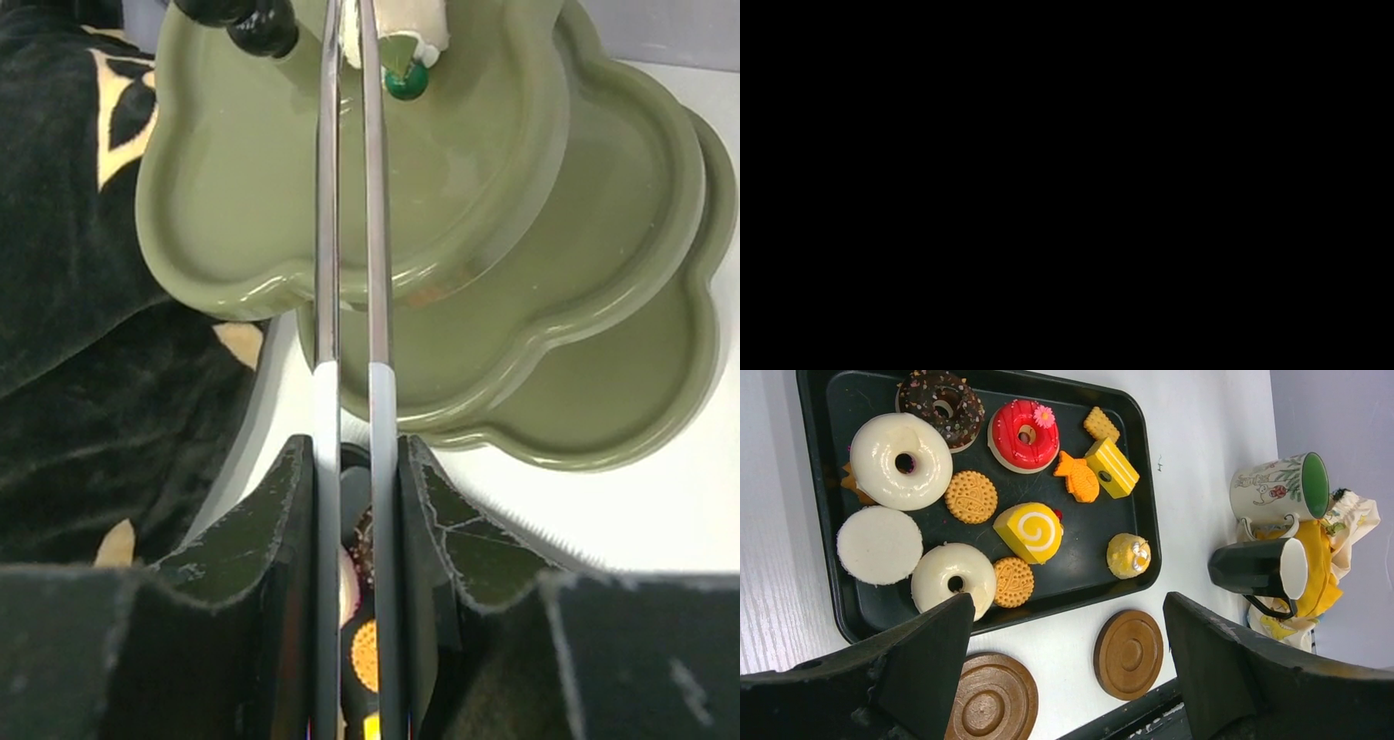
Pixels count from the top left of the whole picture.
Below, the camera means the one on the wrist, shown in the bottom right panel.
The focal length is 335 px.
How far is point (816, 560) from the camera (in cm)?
24.4
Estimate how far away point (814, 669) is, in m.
0.069
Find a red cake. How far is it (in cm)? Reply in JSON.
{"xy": [1023, 436], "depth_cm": 33.4}
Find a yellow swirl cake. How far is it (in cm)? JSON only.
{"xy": [1029, 530], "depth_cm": 30.7}
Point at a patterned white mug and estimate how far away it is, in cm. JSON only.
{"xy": [1279, 485], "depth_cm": 49.8}
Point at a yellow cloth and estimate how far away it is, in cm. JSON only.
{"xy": [1314, 563], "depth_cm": 50.0}
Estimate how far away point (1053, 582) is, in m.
0.360
